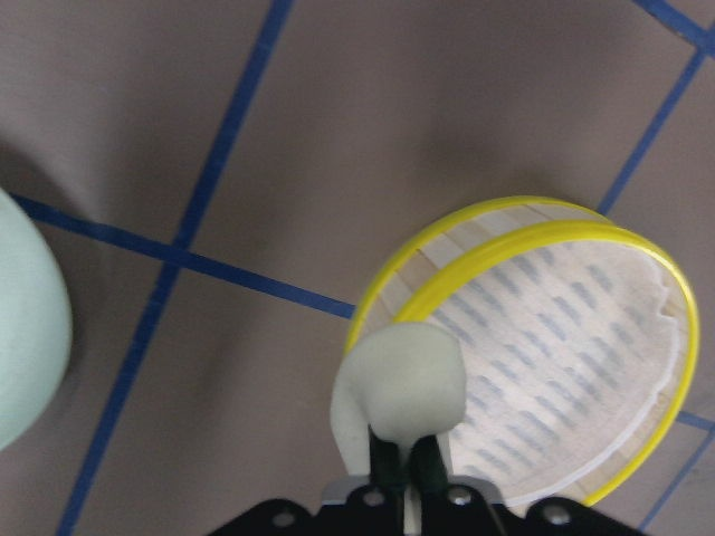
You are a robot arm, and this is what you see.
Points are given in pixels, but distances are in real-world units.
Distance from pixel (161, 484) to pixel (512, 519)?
Approximately 0.296 m.

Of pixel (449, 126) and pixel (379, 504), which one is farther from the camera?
Pixel (449, 126).

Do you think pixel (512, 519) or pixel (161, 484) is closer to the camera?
Pixel (512, 519).

